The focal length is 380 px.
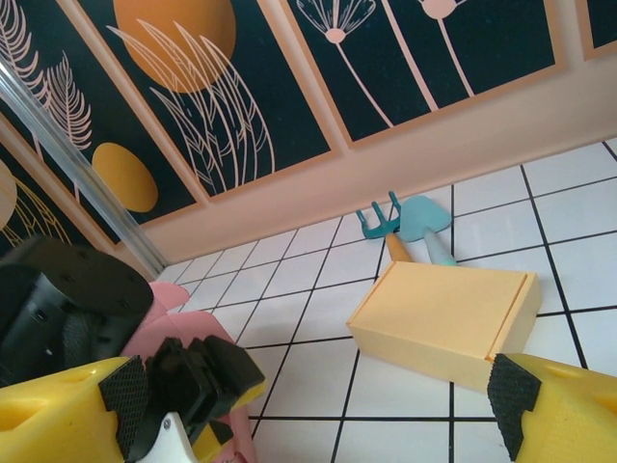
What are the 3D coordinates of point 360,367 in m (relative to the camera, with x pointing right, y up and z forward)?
(0.054, -0.138, 0.395)

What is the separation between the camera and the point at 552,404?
0.069 m

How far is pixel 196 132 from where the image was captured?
751mm

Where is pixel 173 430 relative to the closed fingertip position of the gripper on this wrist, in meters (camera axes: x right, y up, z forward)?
(-0.088, -0.089, 0.146)

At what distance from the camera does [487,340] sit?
0.985ft

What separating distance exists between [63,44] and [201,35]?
310 millimetres

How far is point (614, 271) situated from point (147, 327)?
0.441 metres

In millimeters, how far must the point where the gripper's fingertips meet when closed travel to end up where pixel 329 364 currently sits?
346

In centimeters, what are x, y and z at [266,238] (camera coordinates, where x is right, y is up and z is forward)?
(-8.7, -0.7, 79.8)

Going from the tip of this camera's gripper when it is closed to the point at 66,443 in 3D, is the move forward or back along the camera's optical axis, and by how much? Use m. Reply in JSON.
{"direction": "back", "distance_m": 0.027}

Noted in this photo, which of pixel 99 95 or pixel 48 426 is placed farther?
pixel 99 95

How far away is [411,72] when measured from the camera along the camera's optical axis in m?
0.571

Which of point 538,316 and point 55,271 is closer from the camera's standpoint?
point 55,271

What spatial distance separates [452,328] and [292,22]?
502 mm

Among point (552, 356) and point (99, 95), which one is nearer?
point (552, 356)

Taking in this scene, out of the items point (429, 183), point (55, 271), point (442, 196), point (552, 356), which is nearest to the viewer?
point (55, 271)

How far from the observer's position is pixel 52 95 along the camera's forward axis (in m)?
0.807

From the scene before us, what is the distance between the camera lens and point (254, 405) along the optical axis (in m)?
0.423

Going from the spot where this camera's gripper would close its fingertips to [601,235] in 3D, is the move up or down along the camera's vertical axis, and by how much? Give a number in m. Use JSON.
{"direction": "up", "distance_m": 0.034}

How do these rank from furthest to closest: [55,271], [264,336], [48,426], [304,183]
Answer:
[304,183]
[264,336]
[55,271]
[48,426]

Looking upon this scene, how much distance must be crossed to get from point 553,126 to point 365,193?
12.06 inches

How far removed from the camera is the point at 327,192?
731mm

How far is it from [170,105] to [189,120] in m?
0.045

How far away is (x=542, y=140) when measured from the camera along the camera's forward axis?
0.562m

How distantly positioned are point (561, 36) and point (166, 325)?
599mm

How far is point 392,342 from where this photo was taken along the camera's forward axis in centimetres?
35.7

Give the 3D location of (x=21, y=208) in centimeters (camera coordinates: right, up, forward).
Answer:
(-59.2, 5.5, 77.9)
